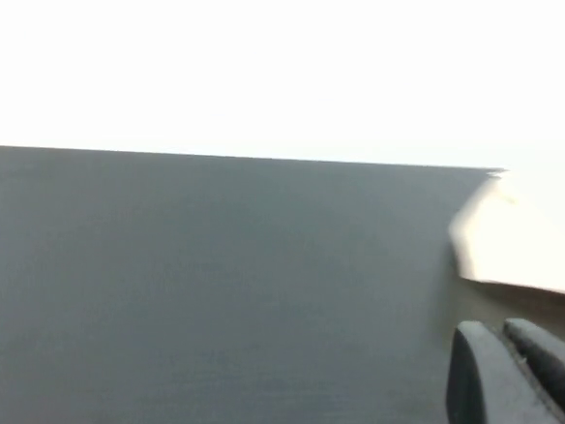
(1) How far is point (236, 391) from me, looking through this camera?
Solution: Depth: 13.4 inches.
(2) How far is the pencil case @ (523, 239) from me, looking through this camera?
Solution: Depth: 19.4 inches.
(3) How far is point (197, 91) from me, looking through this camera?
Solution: Depth: 21.2 inches.
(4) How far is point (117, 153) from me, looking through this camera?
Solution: Depth: 19.9 inches.
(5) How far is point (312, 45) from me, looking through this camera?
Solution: Depth: 20.7 inches.
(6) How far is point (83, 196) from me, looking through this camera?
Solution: Depth: 17.6 inches.
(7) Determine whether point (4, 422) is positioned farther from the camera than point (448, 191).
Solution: No.
